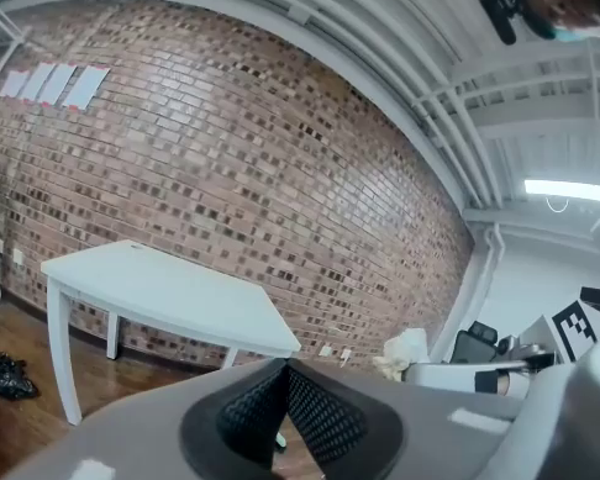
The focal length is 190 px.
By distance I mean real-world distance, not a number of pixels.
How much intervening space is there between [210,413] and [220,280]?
886 mm

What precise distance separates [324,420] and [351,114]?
5.331ft

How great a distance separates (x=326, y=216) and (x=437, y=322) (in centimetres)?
242.6

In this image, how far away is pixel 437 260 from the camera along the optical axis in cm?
195.0

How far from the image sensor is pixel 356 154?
4.287 ft

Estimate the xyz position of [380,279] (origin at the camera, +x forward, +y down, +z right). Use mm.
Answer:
(1521, 326, 701)

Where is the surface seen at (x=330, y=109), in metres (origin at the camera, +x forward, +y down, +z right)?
(1.192, -0.919, 0.222)

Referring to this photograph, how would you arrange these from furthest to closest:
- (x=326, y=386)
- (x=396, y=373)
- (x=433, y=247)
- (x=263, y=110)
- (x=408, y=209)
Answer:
(x=433, y=247) → (x=408, y=209) → (x=263, y=110) → (x=396, y=373) → (x=326, y=386)

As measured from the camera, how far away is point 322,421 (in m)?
0.056

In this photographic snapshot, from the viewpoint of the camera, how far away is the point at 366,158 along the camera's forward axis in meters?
1.347

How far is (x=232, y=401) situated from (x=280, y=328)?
24.23 inches

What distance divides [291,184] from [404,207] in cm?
107.7

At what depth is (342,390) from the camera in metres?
0.059

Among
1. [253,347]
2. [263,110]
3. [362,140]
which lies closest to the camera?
[253,347]

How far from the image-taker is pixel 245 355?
1067 millimetres

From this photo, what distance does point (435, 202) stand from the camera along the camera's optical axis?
5.961ft

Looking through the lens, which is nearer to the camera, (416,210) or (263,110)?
(263,110)

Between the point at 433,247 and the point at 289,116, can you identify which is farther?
the point at 433,247

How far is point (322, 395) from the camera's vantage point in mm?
61

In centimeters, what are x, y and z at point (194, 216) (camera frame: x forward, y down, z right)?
(90.1, -13.7, -55.5)

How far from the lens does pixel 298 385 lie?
7.8 cm

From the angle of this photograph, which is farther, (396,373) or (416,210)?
(416,210)

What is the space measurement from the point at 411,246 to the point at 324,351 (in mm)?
1261
